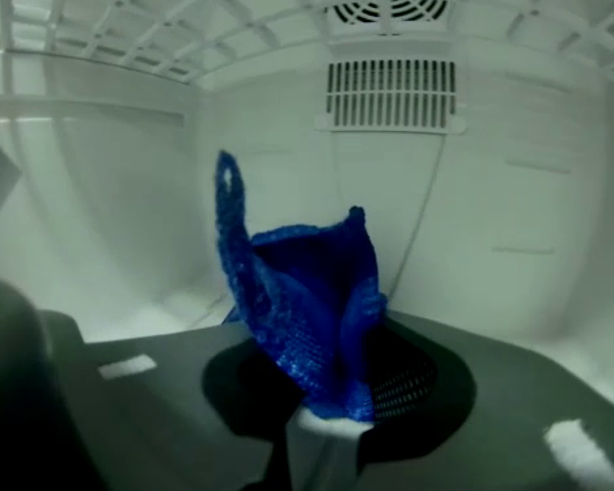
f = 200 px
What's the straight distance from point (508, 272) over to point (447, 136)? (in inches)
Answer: Roughly 4.2 inches.
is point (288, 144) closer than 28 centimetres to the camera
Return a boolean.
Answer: true
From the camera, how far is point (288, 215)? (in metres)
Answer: 0.158 metres.
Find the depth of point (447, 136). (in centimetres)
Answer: About 9.1 centimetres.
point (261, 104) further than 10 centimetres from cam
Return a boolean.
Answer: true
